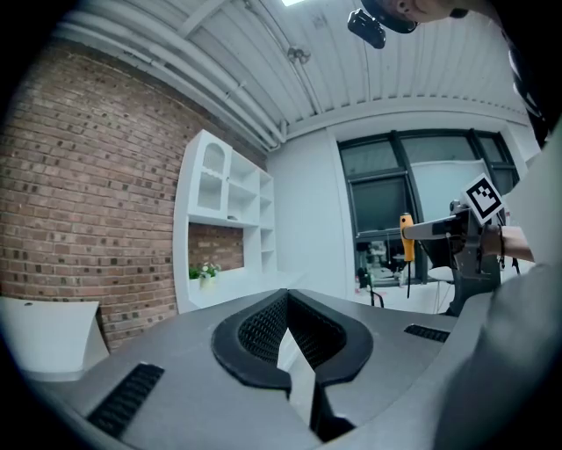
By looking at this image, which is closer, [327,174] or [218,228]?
[218,228]

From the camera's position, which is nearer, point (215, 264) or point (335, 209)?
point (215, 264)

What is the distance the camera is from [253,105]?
3.677ft

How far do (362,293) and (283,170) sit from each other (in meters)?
1.943

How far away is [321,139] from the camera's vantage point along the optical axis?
5.617 feet

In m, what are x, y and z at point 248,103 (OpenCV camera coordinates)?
(-0.368, -1.264, 1.082)

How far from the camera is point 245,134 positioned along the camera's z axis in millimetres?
1612

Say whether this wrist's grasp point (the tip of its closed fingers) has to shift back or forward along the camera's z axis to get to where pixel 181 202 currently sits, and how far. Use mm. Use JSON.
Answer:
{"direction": "forward", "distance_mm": 640}

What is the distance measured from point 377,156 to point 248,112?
1.892m

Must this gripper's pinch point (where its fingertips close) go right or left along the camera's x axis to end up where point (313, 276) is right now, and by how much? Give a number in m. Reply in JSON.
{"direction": "right", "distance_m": 0.356}

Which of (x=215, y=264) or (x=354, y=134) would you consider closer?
(x=215, y=264)

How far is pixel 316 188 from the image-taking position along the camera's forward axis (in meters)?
1.668

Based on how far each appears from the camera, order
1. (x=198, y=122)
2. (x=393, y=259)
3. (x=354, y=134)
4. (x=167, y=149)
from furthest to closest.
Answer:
(x=354, y=134) → (x=393, y=259) → (x=198, y=122) → (x=167, y=149)

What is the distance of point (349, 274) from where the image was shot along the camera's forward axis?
4.501ft

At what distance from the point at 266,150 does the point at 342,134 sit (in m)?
1.246

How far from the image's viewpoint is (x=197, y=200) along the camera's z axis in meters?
0.734

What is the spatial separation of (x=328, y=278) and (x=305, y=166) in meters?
1.504

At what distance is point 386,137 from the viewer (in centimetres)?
154.2

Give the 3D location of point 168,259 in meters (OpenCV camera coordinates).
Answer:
(-0.831, 0.258, 0.767)

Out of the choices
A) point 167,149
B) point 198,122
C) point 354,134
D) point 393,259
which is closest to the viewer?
point 167,149

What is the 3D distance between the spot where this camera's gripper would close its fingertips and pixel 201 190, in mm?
936

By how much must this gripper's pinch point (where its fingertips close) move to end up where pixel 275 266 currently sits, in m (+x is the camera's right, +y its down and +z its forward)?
(-0.099, 0.436, 1.366)

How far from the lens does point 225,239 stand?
1263 millimetres

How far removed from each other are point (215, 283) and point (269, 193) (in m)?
1.141

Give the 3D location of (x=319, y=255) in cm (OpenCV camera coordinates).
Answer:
(43.2, 37.8, 154.8)

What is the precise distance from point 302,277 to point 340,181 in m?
1.213

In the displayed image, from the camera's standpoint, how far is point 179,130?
33.41 inches
